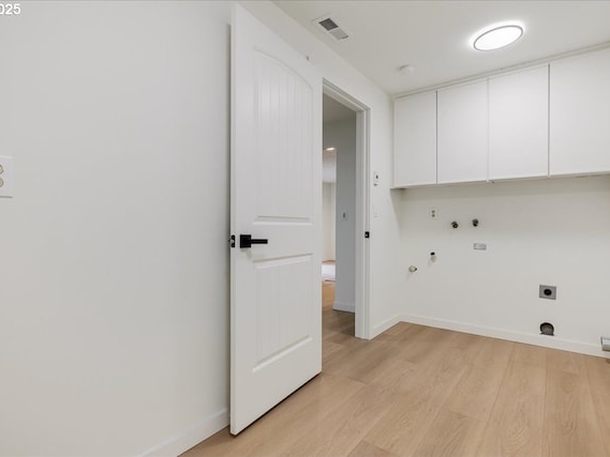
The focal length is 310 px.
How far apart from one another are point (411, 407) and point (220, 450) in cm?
105

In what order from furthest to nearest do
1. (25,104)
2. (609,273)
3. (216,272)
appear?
(609,273) → (216,272) → (25,104)

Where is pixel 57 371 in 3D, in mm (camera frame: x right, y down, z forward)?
(-832, 483, 1061)

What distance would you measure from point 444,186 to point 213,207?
2.45m

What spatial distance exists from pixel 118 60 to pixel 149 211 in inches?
23.0

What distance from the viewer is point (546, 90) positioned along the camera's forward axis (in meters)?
2.40

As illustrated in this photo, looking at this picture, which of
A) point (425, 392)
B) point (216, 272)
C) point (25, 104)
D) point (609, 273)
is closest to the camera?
point (25, 104)

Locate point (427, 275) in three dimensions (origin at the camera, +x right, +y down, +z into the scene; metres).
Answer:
(1.29, 0.50, 3.20)

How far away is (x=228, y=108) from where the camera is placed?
163cm

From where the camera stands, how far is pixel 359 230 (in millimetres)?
2839

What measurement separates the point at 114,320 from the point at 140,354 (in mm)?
190

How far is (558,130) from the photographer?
2.34 m

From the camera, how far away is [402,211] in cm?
337

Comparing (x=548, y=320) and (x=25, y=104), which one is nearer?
(x=25, y=104)

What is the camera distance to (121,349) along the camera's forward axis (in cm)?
122

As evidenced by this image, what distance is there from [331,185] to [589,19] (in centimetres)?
746

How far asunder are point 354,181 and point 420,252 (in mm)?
1261

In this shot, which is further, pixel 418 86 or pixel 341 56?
pixel 418 86

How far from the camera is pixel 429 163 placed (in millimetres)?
2951

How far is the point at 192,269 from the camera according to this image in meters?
1.46

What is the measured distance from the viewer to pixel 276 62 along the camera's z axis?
1749 mm

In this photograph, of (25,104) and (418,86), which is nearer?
(25,104)

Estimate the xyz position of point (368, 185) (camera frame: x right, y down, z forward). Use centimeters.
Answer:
(58, -39, 279)
